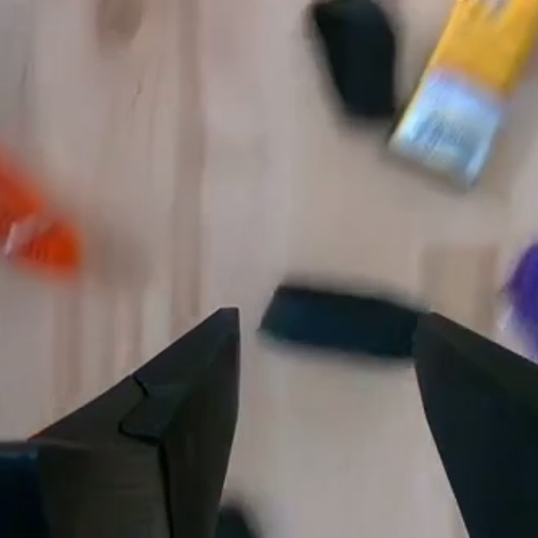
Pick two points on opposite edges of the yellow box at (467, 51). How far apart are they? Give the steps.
Physical size ≈ 3.3 cm
Endpoints: (440, 39), (518, 75)
Apparent size = √((518 − 440)² + (75 − 39)²) = 86 px
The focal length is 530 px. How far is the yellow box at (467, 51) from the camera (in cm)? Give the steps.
Depth = focal length × physical size ÷ apparent size = 530 × 3.3 ÷ 86 = 20.3 cm
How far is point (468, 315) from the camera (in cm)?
20.1
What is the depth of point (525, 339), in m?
0.198
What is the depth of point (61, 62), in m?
0.197
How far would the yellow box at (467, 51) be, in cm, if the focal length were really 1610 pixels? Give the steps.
Depth = focal length × physical size ÷ apparent size = 1610 × 3.3 ÷ 86 = 61.8 cm
